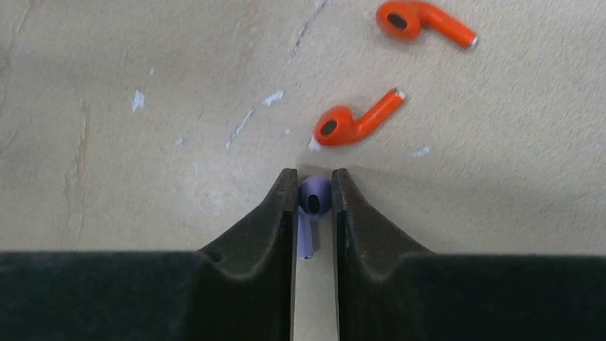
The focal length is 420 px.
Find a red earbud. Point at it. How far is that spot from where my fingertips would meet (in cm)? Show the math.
Where the fingertips would meet: pixel (315, 178), depth ≈ 15.0 cm
Red earbud: pixel (402, 17), depth ≈ 12.7 cm
Forward = object depth - fingertip depth = 12.7 - 15.0 = -2.3 cm
Right of the fingertips ≈ 2.6 cm
Down from the fingertips ≈ -5.1 cm
Straight-line distance = √(forward² + right² + down²) = √((-2.3)² + 2.6² + (-5.1)²) = 6.2 cm
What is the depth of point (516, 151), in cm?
14.1
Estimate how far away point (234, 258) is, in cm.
7.4
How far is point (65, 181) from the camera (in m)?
0.174
